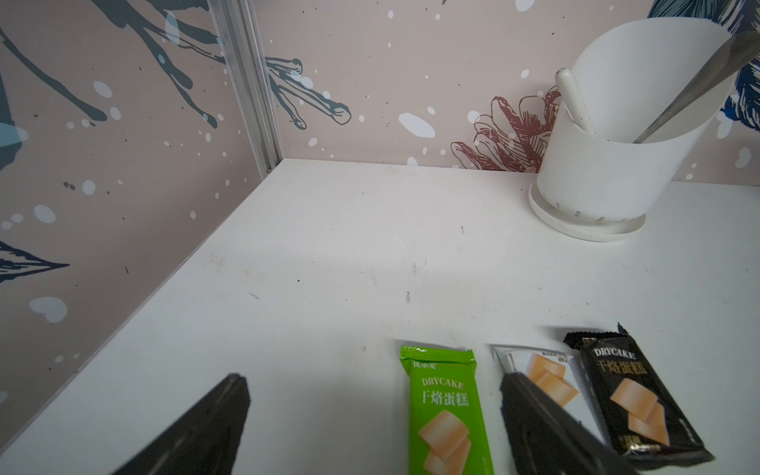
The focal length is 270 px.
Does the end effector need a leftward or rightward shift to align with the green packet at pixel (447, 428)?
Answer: Should be right.
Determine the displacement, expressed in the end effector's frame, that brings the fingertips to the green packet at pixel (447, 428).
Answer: Move 4.2 cm right, 7.8 cm down and 2.8 cm forward.
